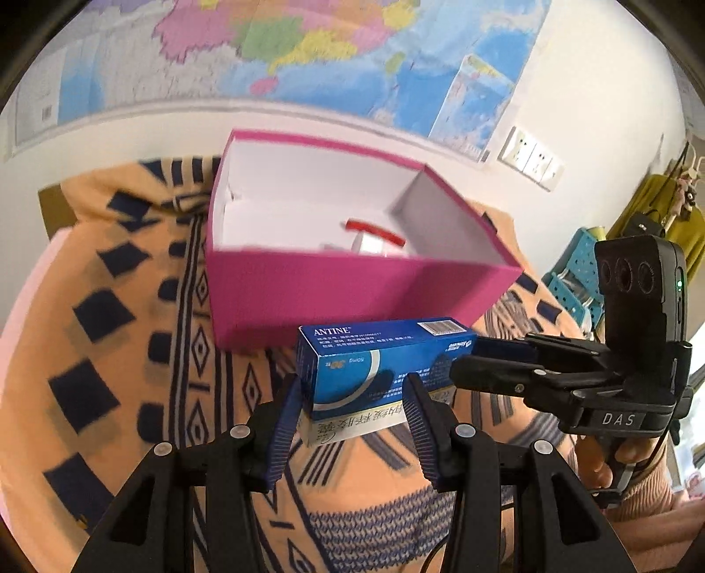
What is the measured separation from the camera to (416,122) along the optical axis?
34.9cm

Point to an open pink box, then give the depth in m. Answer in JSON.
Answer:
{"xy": [352, 287], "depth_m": 0.181}

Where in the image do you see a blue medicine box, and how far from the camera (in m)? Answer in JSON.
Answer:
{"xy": [378, 370], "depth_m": 0.116}

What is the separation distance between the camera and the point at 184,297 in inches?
8.44

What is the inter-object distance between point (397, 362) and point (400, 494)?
11.8cm

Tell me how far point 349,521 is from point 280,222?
0.324 metres

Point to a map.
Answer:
(265, 53)

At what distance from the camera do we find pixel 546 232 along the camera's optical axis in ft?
2.109

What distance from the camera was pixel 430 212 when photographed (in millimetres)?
370

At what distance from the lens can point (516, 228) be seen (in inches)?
23.55

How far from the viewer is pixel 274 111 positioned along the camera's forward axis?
0.286 meters

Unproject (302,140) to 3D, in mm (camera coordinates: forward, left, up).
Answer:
(290, 65, 210)

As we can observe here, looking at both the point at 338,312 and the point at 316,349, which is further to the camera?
the point at 338,312

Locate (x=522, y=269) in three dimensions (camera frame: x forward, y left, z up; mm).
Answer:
(239, -175, 39)

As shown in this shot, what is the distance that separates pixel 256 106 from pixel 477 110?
14.28 inches

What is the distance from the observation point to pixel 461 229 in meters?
0.320

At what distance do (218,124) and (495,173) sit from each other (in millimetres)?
516

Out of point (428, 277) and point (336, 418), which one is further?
point (428, 277)

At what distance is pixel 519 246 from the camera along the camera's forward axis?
2.176 feet

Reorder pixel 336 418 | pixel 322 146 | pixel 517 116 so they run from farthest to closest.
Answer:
1. pixel 517 116
2. pixel 322 146
3. pixel 336 418
